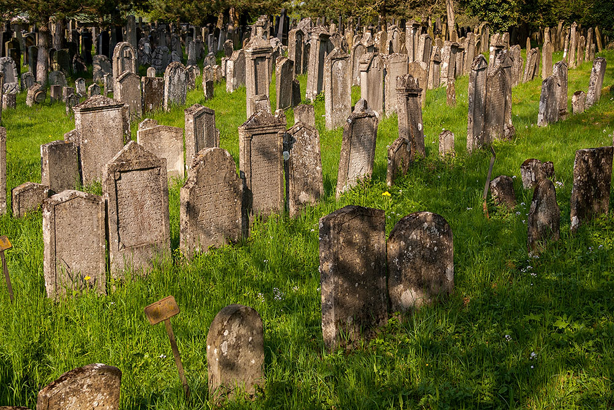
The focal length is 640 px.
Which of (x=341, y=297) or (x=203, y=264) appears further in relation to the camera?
(x=203, y=264)

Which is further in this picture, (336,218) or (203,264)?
(203,264)

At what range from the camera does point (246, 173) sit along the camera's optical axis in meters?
8.16

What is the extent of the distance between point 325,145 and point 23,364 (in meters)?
8.84

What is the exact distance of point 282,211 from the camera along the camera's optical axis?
8.54 metres

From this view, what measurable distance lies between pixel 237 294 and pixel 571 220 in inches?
159

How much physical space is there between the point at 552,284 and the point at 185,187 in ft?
12.9

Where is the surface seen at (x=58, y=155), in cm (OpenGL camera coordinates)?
(-370, 74, -954)

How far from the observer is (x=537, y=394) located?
14.9 feet

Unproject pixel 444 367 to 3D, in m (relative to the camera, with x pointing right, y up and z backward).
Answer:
(1.05, -1.24, -4.89)

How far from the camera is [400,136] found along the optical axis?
10.6 m

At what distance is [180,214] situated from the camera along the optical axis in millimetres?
7148

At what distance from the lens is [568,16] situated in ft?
109

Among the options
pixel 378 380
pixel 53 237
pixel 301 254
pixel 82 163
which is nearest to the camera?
pixel 378 380

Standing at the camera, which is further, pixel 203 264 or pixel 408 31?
pixel 408 31

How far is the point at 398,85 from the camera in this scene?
1058 centimetres

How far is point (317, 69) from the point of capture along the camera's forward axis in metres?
18.0

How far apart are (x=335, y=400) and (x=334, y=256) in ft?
3.92

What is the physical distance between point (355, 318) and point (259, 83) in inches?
411

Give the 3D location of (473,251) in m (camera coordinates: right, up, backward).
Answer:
(1.84, -0.52, -7.11)

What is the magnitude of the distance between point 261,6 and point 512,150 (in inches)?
1151

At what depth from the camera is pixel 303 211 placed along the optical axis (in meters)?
8.66

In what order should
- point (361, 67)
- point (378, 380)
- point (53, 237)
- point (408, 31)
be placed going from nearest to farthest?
point (378, 380) → point (53, 237) → point (361, 67) → point (408, 31)
